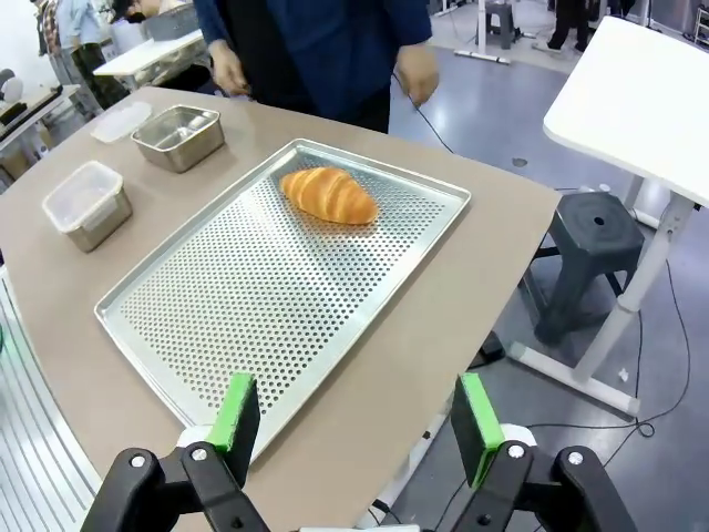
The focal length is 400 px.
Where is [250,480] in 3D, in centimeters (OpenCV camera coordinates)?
(-8.9, 17.6, 30.4)

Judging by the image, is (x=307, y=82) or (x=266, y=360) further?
(x=307, y=82)

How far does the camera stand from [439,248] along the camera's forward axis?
44.0 cm

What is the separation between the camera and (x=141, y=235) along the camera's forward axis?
53.6 centimetres

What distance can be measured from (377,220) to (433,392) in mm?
227

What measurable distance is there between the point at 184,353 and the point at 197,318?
0.045 m

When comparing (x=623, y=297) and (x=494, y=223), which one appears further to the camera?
(x=623, y=297)

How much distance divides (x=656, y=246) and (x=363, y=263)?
0.642 meters

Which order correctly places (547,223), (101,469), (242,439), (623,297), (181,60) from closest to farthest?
(242,439) < (101,469) < (547,223) < (623,297) < (181,60)

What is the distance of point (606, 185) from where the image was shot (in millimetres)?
1763

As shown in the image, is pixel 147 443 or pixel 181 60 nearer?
pixel 147 443

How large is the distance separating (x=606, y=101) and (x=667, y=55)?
621mm

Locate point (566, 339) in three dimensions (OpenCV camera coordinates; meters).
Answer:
(0.727, 0.227, 1.238)

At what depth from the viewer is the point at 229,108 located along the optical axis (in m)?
0.772

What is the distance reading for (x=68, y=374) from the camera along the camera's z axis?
393mm

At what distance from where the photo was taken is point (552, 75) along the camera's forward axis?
2.644 metres

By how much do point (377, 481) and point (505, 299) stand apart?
21.6 centimetres

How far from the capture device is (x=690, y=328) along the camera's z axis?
3.804 ft

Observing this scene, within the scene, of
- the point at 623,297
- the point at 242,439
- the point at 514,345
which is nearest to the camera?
the point at 242,439

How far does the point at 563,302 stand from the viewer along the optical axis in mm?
1125

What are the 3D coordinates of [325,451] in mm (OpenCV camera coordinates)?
(-25, 150, 316)

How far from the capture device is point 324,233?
1.575 ft

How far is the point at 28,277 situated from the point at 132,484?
2.227ft
